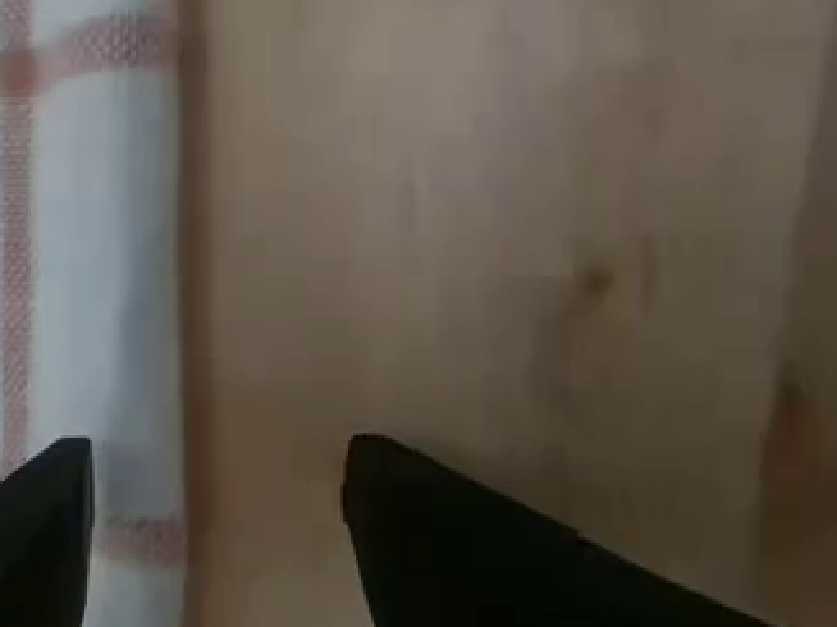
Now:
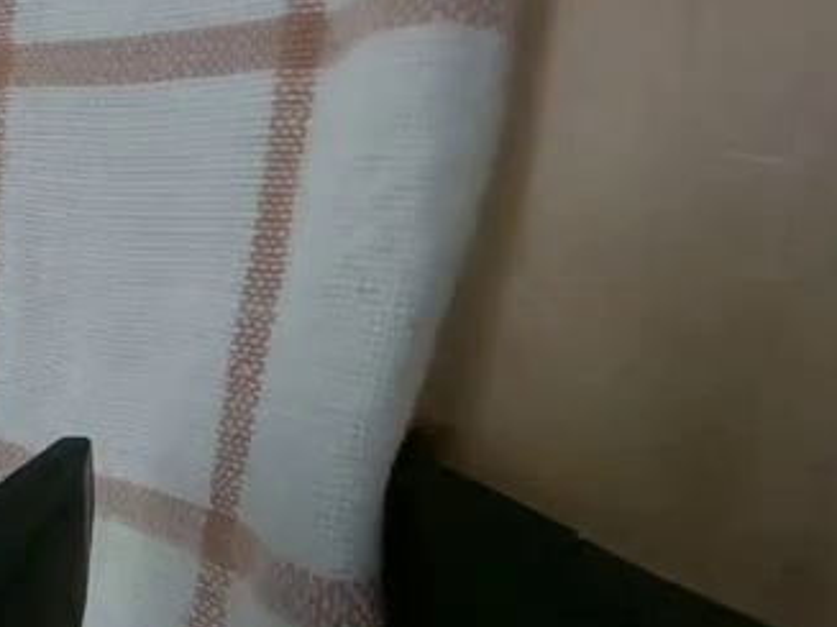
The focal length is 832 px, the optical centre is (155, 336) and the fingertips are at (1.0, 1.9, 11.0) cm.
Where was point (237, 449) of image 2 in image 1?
[18, 422]
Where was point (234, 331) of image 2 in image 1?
out of view
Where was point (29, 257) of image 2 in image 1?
out of view
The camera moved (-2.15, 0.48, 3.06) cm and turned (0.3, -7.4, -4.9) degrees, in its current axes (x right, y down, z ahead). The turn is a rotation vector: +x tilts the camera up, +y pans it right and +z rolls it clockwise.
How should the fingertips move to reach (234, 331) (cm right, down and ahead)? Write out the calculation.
In image 1: out of view, so can't triangulate
Depth by eye ≈ 10.9 cm
Right of the camera = (x − centre x) × depth ÷ focal length = (234 − 155) × 10.9 ÷ 832 = 1.0 cm
Down from the camera = (y − centre y) × depth ÷ focal length = (331 − 336) × 10.9 ÷ 832 = -0.1 cm
From the fingertips = (right, down, depth) − fingertips = (1.0, -0.1, 10.9) − (1.0, 1.9, 11.0) = (0.0, -2.0, -0.1) cm
Between the fingers? no
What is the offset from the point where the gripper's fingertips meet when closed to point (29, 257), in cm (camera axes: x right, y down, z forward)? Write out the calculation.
In image 1: out of view, so can't triangulate
Depth by eye ≈ 13.1 cm
Right of the camera = (x − centre x) × depth ÷ focal length = (29 − 155) × 13.1 ÷ 832 = -2.0 cm
Down from the camera = (y − centre y) × depth ÷ focal length = (257 − 336) × 13.1 ÷ 832 = -1.2 cm
From the fingertips = (right, down, depth) − fingertips = (-2.0, -1.2, 13.1) − (1.0, 1.9, 11.0) = (-3.0, -3.1, 2.1) cm
Between the fingers? no
